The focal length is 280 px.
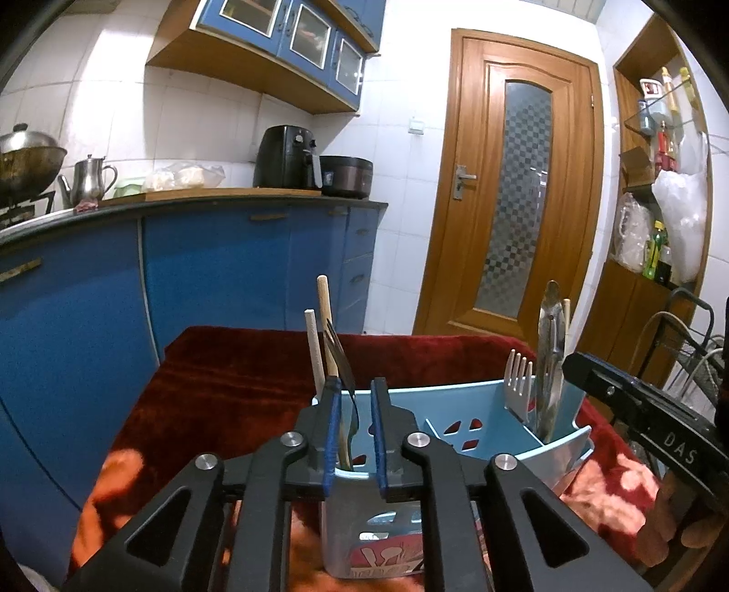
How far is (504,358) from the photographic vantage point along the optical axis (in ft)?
1.314

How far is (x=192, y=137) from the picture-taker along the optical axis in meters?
0.793

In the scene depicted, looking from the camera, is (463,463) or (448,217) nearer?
(463,463)

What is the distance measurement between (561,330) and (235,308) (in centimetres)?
69.7

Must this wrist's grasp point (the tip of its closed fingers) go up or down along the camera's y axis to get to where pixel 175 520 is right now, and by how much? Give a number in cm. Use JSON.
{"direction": "down", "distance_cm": 1.7}

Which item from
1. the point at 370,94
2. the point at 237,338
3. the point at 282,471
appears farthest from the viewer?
the point at 370,94

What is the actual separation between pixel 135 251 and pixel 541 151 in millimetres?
1612

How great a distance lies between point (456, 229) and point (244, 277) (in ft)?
3.517

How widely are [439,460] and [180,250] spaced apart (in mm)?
585

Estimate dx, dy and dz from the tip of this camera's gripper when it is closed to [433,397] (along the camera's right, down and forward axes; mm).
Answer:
(44, 15, 23)

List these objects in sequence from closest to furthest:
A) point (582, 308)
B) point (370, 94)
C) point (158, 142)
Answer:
point (158, 142) < point (582, 308) < point (370, 94)

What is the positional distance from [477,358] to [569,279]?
1189mm

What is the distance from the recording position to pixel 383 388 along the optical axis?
10.4cm

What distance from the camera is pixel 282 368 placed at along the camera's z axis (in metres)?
0.323

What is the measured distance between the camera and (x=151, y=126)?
61.4 cm

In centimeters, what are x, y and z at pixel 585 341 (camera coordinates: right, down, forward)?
(109.1, 14.3, 102.1)

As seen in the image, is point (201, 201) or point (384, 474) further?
point (201, 201)

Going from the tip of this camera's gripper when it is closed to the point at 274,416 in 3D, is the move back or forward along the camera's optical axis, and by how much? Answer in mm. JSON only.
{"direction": "forward", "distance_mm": 119}

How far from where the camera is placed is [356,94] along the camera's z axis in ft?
3.914

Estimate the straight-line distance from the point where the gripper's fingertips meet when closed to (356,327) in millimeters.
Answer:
1466

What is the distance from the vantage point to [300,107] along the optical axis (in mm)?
1246

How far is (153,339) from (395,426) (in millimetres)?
574

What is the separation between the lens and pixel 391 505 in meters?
0.092

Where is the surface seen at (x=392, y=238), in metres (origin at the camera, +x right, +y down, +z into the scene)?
(0.183, -0.393, 1.479)

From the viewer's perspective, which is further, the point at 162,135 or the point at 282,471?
the point at 162,135

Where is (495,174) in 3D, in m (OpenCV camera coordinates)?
(0.678, -0.682, 1.155)

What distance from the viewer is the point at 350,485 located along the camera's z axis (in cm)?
8.7
